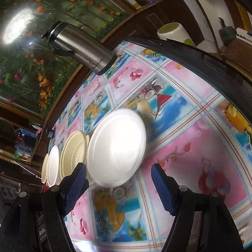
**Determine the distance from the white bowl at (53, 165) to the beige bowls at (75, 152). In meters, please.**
Around 0.156 m

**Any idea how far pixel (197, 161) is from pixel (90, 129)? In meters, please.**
Around 0.286 m

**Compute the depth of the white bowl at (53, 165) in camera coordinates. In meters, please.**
Around 0.379 m

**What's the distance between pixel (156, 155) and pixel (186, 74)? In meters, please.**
Around 0.156 m

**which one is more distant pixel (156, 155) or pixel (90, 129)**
Pixel (90, 129)

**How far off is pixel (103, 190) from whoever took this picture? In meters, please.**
Around 0.213 m

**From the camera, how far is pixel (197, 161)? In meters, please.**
Around 0.127 m

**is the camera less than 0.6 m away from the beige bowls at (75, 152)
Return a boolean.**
True

